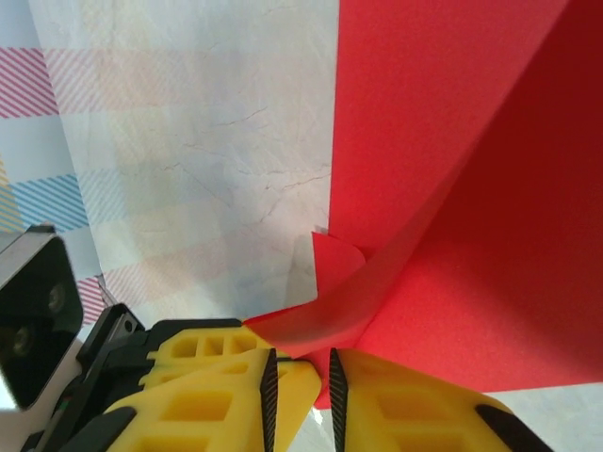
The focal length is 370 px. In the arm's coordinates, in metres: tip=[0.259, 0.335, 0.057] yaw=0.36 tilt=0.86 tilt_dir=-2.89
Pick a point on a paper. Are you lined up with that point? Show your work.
Paper: at (471, 236)
Where the gripper would land if lowered vertically: (407, 301)
Offset right in the image ≈ 0.017 m
Offset up in the image ≈ 0.028 m
Image right, in the arm's axes = (cos(yaw), sin(yaw)) = (cos(0.36), sin(0.36)) = (0.936, 0.352)
Image up, in the arm's axes = (-sin(yaw), cos(yaw)) = (-0.352, 0.936)
Move = offset right × image right + offset up × image up = 0.017 × (0.936, 0.352) + 0.028 × (-0.352, 0.936) = (0.006, 0.032) m
Goal = tip + move = (0.259, 0.335) + (0.006, 0.032) = (0.265, 0.367) m
Length of the move = √(0.006² + 0.032²) = 0.033 m
Lined up (within 0.02 m)? 0.033 ≥ 0.02, so no
